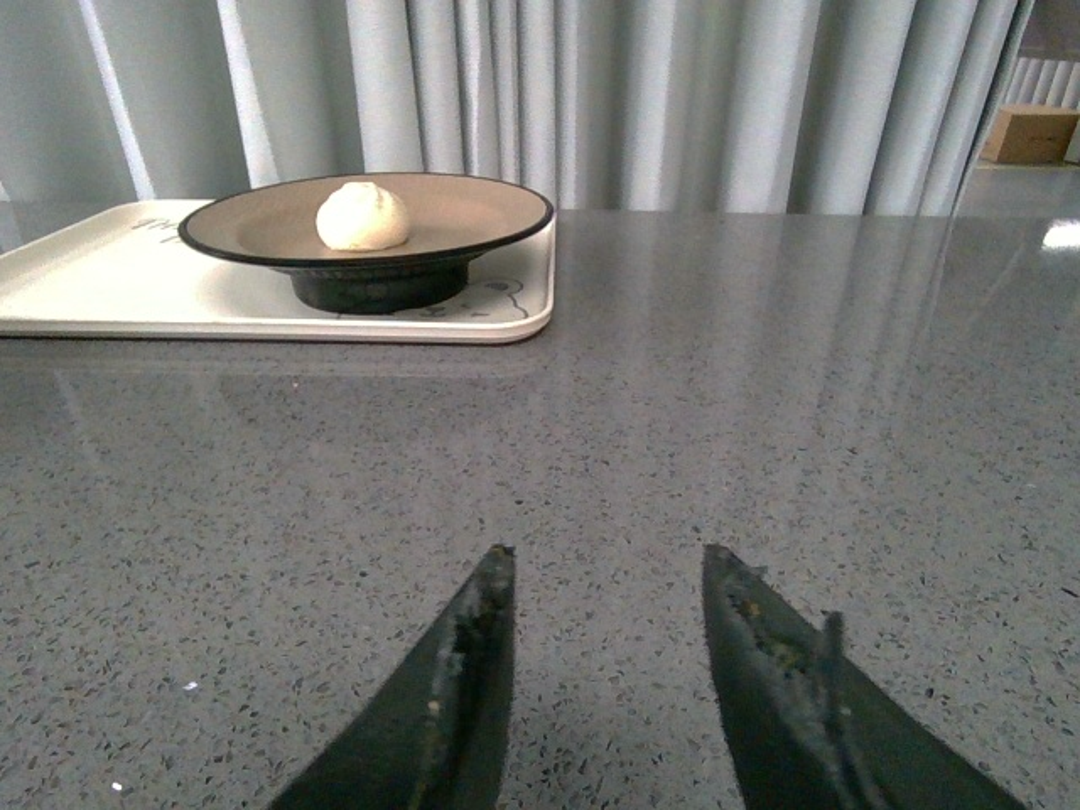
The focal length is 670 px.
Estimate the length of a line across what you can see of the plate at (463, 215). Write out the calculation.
True size ≈ 17.3 cm
Edges: (202, 251), (527, 237)
Size in the image = √((527 - 202)² + (251 - 237)²) = 325 px
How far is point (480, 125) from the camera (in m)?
0.60
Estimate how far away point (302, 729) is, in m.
0.17
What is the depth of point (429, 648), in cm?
7.4
